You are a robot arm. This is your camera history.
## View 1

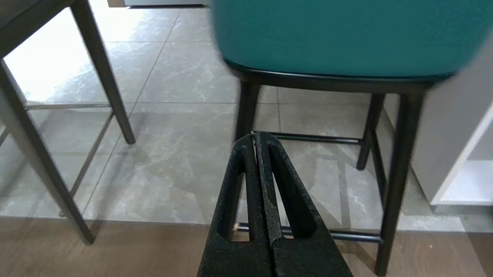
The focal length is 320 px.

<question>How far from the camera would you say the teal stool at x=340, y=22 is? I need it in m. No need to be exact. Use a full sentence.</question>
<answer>The depth of the teal stool at x=340, y=22 is 0.38 m.</answer>
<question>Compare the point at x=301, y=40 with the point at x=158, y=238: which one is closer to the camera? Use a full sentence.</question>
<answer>The nearer to the camera, of the point at x=301, y=40 and the point at x=158, y=238, is the point at x=301, y=40.</answer>
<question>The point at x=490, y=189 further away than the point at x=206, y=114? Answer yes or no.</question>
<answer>No</answer>
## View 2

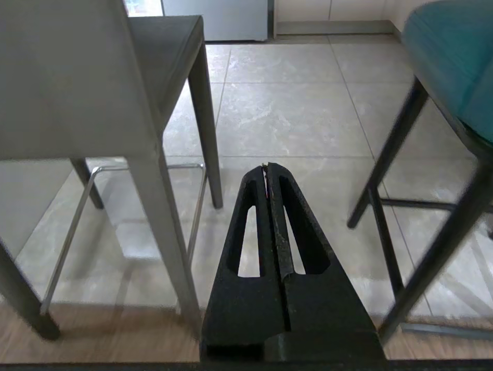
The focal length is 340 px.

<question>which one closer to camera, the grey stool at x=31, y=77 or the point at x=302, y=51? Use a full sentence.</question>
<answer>Checking the grey stool at x=31, y=77 against the point at x=302, y=51, the one with less depth is the grey stool at x=31, y=77.</answer>
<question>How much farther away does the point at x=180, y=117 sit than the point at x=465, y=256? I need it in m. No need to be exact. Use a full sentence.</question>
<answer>The depth gap between the point at x=465, y=256 and the farther point at x=180, y=117 is 0.55 m.</answer>
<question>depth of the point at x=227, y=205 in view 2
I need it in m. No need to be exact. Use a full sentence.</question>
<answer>The photo places the point at x=227, y=205 in view 2 at a depth of 1.06 m.</answer>
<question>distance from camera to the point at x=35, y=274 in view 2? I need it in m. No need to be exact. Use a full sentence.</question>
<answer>Looking through the camera, the point at x=35, y=274 in view 2 is about 0.88 m away.</answer>
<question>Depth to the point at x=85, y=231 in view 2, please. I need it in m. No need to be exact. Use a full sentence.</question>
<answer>Looking through the camera, the point at x=85, y=231 in view 2 is about 0.99 m away.</answer>
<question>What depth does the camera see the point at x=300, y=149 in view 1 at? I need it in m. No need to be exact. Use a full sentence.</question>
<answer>The z-distance from the camera to the point at x=300, y=149 in view 1 is 1.12 m.</answer>
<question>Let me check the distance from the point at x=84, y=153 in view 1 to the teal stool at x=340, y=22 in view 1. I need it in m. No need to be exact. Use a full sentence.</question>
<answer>The distance of the point at x=84, y=153 in view 1 from the teal stool at x=340, y=22 in view 1 is about 1.00 m.</answer>
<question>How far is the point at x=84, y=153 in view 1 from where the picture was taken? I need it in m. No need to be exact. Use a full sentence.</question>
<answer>From where the picture was taken, the point at x=84, y=153 in view 1 is about 1.11 m away.</answer>
